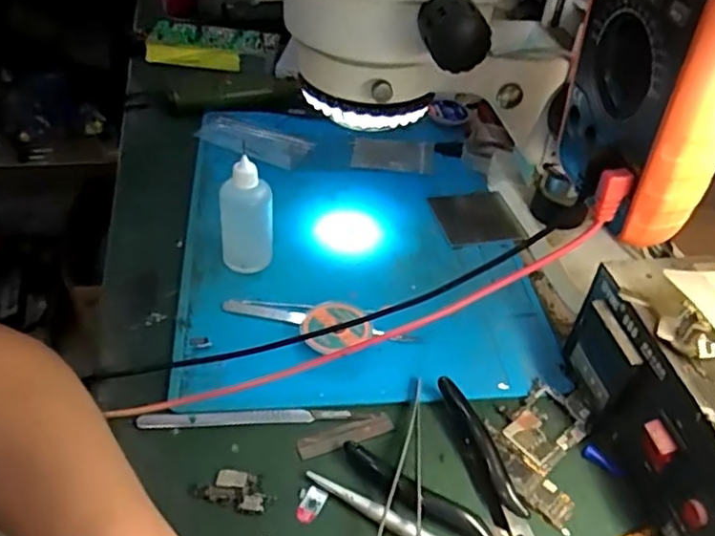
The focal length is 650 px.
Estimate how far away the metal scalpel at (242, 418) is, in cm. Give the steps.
Endpoints: (134, 422), (351, 414)
Physical size ≈ 12.5 cm
Size in pixels = √((351 - 134)² + (422 - 414)²) = 217 px
Depth = focal length · physical size / size in pixels = 650 · 12.5 / 217 = 37.4 cm
